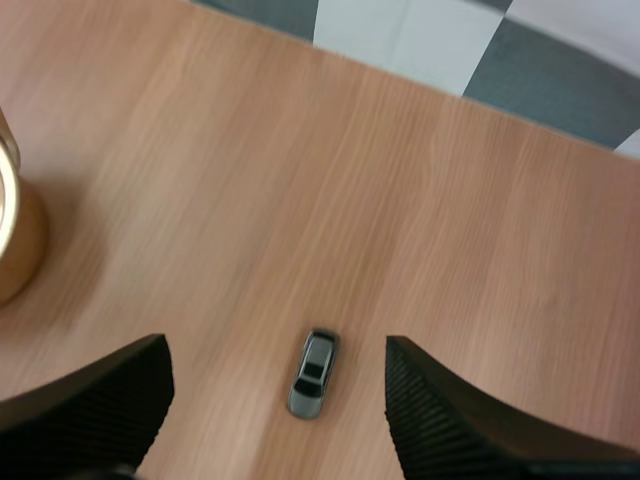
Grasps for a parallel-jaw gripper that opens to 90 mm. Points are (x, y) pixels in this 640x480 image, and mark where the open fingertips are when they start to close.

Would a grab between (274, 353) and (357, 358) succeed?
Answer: Yes

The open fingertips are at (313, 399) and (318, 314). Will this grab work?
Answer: No

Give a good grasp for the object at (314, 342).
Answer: [[283, 362], [342, 381]]

